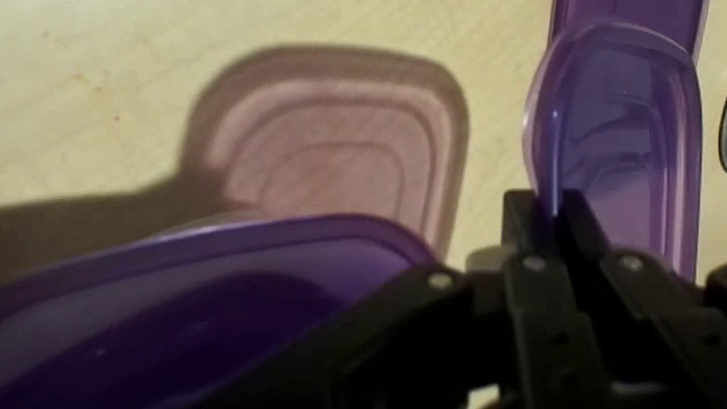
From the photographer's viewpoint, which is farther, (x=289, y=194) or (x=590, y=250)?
(x=289, y=194)

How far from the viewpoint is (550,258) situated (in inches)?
5.13

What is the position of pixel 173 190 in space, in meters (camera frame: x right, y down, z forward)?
(-0.075, -0.006, 0.278)

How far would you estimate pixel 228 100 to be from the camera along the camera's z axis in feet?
0.904

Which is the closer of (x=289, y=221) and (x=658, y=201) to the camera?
(x=658, y=201)

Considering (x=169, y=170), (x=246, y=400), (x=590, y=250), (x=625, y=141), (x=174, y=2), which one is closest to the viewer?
(x=246, y=400)

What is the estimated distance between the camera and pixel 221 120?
0.278 metres

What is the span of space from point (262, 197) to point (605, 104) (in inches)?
6.66

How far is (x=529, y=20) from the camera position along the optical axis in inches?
14.16

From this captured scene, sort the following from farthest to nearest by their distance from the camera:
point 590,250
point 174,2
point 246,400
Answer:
point 174,2, point 590,250, point 246,400

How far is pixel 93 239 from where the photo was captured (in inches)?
10.46

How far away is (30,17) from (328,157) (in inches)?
5.30

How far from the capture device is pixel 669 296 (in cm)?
11.3

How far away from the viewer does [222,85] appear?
272 millimetres

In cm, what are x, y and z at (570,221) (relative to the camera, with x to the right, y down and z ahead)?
(4.6, 0.4, 14.7)

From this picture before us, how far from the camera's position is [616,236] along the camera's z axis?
0.188 metres

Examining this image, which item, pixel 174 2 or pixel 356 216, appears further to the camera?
pixel 356 216

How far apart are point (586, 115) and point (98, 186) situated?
0.588ft

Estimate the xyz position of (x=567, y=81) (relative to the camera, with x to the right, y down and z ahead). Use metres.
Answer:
(0.053, -0.032, 0.169)

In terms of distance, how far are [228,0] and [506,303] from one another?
18.9cm

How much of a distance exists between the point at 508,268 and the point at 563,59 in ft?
0.226

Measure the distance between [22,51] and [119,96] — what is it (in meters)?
0.034

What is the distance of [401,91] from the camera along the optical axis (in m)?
0.326
